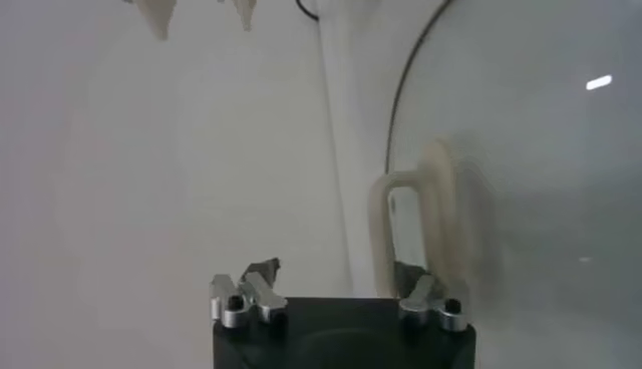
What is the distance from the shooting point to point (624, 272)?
0.421ft

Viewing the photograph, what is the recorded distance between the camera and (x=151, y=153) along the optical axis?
51.8 centimetres

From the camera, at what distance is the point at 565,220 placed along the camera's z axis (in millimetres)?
150

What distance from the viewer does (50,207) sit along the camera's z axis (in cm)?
49.6

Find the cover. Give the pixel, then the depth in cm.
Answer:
[522, 150], 16.9 cm

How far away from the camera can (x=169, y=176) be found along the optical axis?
51.9 cm

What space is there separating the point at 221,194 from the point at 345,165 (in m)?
0.204

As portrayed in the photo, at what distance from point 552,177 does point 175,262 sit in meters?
0.509

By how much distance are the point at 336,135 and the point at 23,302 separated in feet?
1.740

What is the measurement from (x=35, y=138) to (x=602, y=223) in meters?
0.667

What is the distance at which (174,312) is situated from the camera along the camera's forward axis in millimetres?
508

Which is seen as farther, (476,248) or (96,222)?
(96,222)

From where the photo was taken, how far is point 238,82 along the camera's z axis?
0.541 m

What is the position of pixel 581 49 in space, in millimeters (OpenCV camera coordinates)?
(106, -55, 133)

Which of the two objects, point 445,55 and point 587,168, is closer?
point 587,168

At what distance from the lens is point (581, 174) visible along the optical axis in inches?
5.50

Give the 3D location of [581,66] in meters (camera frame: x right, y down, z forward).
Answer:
(0.106, -0.049, 0.134)

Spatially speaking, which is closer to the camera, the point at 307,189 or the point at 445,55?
the point at 445,55
